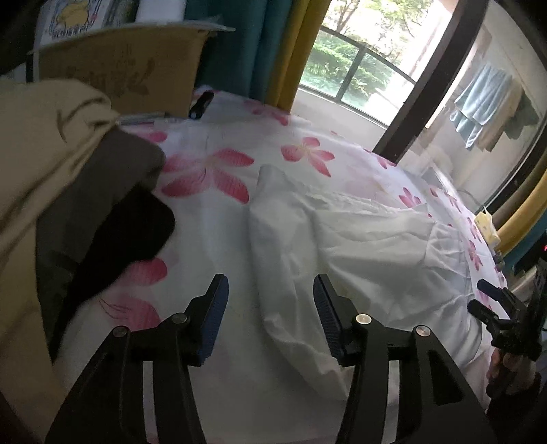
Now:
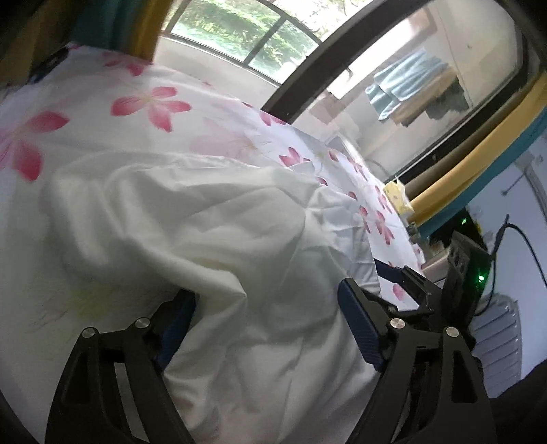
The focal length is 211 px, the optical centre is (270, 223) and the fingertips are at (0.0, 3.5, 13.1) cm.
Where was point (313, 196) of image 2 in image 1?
[432, 231]
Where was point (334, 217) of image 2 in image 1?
[447, 244]
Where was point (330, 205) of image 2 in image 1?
[444, 236]
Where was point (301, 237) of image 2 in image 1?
[423, 261]
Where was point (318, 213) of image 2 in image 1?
[435, 243]
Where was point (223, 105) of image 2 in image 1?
[352, 153]
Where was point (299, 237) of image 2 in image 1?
[421, 261]
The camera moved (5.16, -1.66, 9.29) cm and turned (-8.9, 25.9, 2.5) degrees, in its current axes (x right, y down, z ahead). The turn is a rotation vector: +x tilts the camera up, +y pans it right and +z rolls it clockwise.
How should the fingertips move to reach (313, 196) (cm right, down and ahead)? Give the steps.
Match in image 1: (432, 231)
Lens distortion: too large to triangulate
Estimated depth ≈ 16.8 cm
Right of the camera = (x - centre x) × depth / focal length = (313 - 270) × 16.8 / 211 = 3.4 cm
Down from the camera = (y - centre y) × depth / focal length = (196 - 223) × 16.8 / 211 = -2.1 cm
From the fingertips = (right, down, depth) - fingertips = (3.4, -2.1, 16.8) - (0.0, 3.5, 13.1) = (3.4, -5.6, 3.7) cm
Between the fingers? no
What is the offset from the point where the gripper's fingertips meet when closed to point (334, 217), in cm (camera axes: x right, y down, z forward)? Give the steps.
Match in image 1: (447, 244)
Lens distortion: too large to triangulate
Estimated depth ≈ 17.5 cm
Right of the camera ≈ 5.5 cm
Down from the camera ≈ -0.6 cm
From the fingertips = (right, down, depth) - fingertips = (5.5, -0.6, 17.5) - (0.0, 3.5, 13.1) = (5.5, -4.1, 4.4) cm
Between the fingers? no
